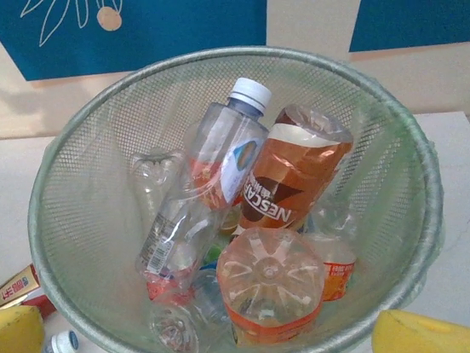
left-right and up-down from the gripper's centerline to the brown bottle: Right 6.7 cm and up 0.5 cm
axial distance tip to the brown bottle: 15.3 cm
